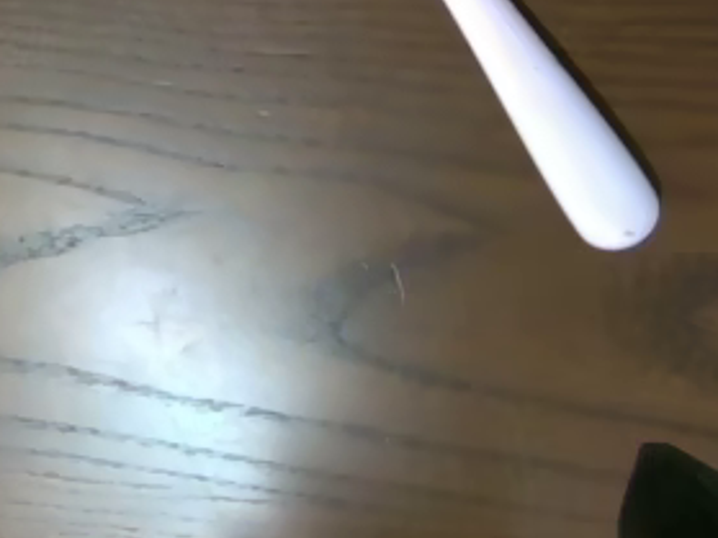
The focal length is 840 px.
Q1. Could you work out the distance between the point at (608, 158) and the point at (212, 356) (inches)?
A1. 5 inches

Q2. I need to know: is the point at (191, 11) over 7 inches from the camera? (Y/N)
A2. Y

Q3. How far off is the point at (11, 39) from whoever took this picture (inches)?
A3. 9 inches

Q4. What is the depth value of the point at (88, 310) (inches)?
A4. 10 inches

